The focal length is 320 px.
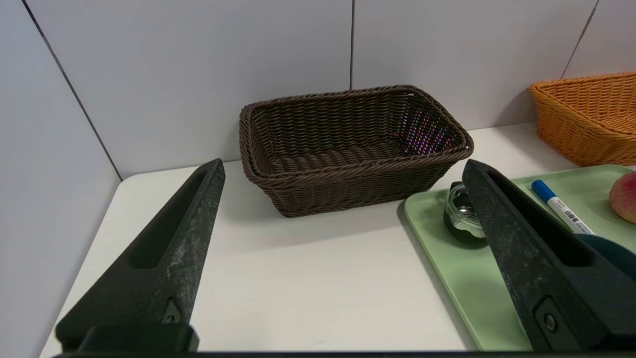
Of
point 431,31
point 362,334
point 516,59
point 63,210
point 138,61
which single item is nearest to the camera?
point 362,334

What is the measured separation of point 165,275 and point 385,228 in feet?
1.244

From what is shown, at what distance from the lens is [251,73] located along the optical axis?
18.78 inches

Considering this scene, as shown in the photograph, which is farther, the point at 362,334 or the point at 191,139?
the point at 191,139

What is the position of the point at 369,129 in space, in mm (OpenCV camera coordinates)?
(94, -82, 557)

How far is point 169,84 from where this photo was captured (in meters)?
0.464

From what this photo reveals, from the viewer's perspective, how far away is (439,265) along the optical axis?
37.6cm

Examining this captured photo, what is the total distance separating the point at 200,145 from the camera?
0.533 meters

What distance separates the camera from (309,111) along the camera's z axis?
515 millimetres

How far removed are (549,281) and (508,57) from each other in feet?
1.905

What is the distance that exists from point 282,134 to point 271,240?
0.621 ft

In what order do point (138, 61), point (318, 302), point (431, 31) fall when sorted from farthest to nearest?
point (431, 31), point (138, 61), point (318, 302)

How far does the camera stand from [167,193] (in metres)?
0.502

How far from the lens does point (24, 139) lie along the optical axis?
0.346 metres

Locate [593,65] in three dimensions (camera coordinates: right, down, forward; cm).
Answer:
(50.6, -20.2, 57.7)

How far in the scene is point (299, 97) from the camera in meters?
0.505

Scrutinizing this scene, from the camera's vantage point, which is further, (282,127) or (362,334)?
(282,127)

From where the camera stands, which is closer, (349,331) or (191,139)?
(349,331)

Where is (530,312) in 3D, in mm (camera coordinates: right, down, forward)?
(58, 36, 85)

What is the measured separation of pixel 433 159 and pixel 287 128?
0.794 ft

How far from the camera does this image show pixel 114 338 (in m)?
0.060

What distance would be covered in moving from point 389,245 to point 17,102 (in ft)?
1.488

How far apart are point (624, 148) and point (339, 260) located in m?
0.449
